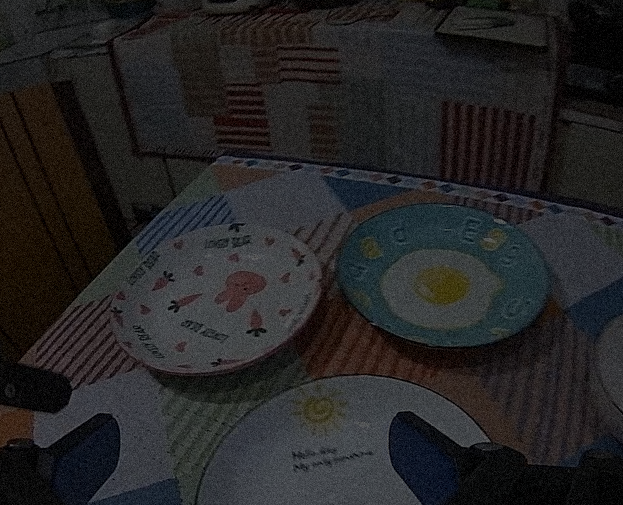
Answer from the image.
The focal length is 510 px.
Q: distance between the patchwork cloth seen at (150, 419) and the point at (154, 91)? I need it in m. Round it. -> 1.4 m.
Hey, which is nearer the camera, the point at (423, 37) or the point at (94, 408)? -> The point at (94, 408).
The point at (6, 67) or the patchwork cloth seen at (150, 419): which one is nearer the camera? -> The patchwork cloth seen at (150, 419).
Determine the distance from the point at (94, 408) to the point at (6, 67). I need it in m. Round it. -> 2.0 m.
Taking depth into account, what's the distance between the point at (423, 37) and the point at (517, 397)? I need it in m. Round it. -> 1.0 m.
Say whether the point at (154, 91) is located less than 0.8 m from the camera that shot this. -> No.
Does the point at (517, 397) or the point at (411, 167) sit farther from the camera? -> The point at (411, 167).
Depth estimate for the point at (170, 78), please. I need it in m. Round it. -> 1.5 m.
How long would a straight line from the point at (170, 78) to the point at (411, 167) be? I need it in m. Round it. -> 0.8 m.
